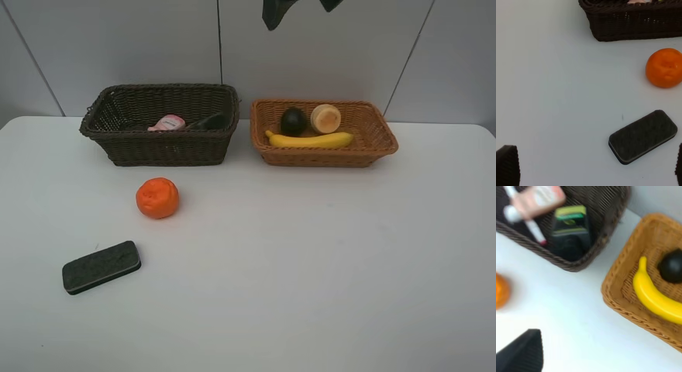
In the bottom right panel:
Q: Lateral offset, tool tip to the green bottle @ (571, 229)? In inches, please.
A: left 3.0
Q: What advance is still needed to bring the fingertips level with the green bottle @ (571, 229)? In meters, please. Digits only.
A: 0.316
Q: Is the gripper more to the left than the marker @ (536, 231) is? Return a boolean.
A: false
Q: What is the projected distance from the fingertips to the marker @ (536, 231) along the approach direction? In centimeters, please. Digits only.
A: 34.6
